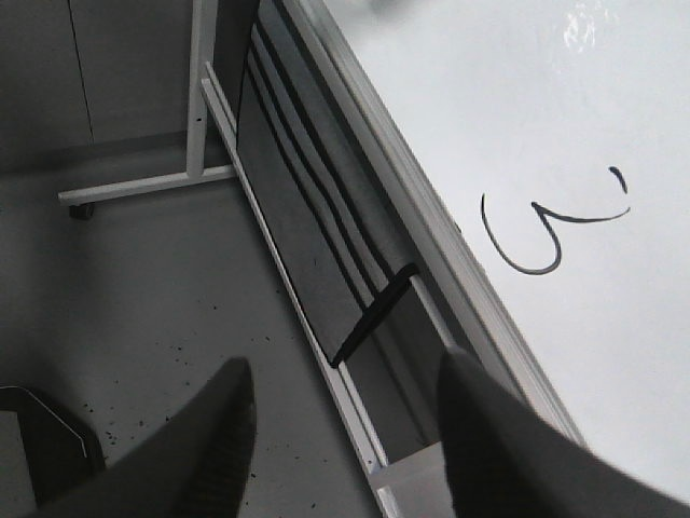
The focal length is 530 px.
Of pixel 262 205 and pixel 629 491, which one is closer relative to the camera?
pixel 629 491

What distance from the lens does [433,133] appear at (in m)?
0.389

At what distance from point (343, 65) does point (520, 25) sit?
148mm

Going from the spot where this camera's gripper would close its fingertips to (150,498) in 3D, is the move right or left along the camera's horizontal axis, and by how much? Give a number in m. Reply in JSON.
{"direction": "left", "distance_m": 0.025}

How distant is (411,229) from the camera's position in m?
0.430

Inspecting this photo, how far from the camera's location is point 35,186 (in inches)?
46.87

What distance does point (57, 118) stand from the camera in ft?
3.533

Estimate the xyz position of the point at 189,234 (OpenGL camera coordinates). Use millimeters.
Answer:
(-373, 30, -1230)

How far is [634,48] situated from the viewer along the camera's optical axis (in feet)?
1.022

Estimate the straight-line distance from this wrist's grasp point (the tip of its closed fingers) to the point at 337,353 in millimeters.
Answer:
561

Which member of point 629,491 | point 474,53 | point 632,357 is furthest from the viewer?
point 474,53

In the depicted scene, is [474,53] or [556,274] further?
[474,53]

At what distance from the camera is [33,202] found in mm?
1174

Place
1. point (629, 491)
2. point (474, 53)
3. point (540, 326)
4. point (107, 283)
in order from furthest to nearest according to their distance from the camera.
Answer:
point (107, 283) > point (474, 53) > point (540, 326) > point (629, 491)

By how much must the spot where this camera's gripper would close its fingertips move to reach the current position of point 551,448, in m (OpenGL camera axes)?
(0.028, 0.003, 0.041)

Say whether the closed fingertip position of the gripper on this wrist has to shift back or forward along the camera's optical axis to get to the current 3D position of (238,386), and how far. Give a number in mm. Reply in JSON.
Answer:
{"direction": "back", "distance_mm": 20}

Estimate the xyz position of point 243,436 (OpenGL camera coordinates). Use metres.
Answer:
(-0.020, -0.035, -0.100)

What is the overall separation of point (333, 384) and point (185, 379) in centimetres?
47.4

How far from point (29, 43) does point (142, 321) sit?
1.801 ft

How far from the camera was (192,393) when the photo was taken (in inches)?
41.58

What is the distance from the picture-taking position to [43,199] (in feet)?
3.882

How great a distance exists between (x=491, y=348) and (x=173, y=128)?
1.039m

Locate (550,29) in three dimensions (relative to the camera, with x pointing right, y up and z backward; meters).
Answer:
(0.129, 0.140, -0.343)

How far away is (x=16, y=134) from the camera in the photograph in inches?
42.44

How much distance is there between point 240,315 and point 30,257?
1.470ft

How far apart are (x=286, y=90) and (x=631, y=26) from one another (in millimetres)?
389

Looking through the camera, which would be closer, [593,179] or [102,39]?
[593,179]
